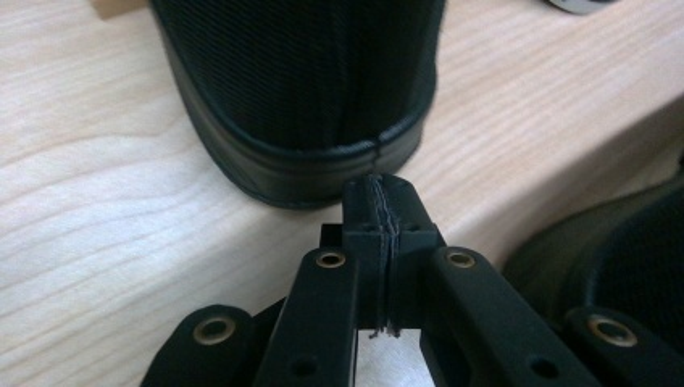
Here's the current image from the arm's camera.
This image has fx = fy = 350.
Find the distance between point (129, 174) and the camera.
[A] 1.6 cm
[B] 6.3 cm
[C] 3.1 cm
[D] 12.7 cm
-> D
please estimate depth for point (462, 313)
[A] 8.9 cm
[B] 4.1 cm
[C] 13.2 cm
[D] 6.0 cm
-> D
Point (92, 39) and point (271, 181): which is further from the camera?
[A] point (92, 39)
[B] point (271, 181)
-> A
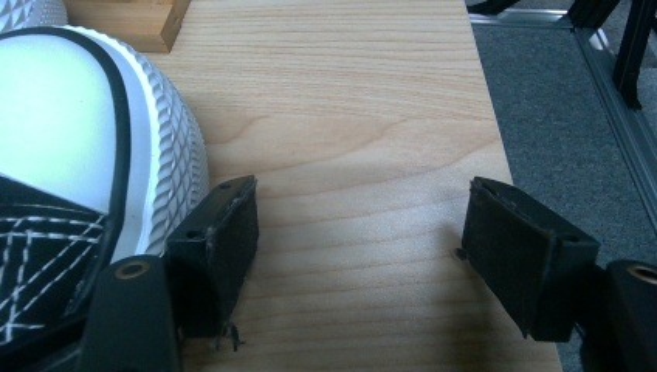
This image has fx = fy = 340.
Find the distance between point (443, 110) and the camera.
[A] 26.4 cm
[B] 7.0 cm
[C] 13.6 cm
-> C
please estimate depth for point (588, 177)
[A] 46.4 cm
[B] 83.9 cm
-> B
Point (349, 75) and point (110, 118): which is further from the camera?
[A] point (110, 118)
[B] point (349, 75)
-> B
